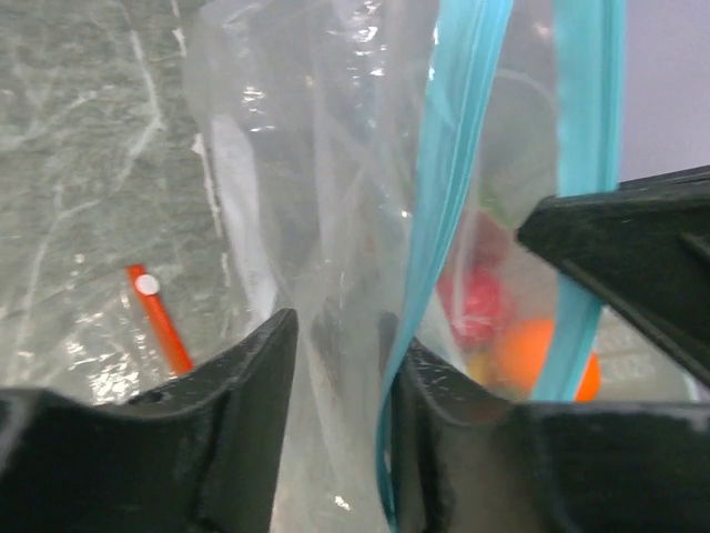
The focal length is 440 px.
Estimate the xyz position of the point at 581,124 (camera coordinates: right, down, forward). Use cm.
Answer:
(5.5, -3.5, 10.5)

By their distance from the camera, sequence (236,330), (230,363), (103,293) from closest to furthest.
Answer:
(230,363)
(103,293)
(236,330)

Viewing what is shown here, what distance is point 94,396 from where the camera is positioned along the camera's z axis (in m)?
0.28

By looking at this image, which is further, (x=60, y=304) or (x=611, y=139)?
(x=60, y=304)

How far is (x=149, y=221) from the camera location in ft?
1.10

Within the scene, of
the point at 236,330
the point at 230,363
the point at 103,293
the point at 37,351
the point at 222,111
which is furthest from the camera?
the point at 222,111

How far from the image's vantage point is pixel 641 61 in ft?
2.14

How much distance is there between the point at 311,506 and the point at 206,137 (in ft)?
1.04

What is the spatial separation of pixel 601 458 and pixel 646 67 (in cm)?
81.3

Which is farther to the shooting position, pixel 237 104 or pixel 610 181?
pixel 237 104

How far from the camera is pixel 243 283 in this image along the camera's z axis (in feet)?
1.15

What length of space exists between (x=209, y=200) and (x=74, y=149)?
0.10 m

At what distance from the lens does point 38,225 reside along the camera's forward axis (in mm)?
299

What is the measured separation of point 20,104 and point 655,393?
0.51m

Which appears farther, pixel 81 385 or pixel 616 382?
pixel 616 382

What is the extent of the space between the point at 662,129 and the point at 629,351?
1.609ft

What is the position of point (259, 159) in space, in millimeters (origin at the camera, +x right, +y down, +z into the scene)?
(-84, -98, 386)

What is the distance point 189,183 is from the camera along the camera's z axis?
359 millimetres

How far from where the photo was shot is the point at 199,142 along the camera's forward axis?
1.233 feet

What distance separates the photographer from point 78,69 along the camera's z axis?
0.35 m

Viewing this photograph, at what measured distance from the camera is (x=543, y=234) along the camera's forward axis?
0.373ft

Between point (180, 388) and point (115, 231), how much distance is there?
285 millimetres

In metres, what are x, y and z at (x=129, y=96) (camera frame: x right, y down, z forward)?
(-0.189, -0.145, 0.361)
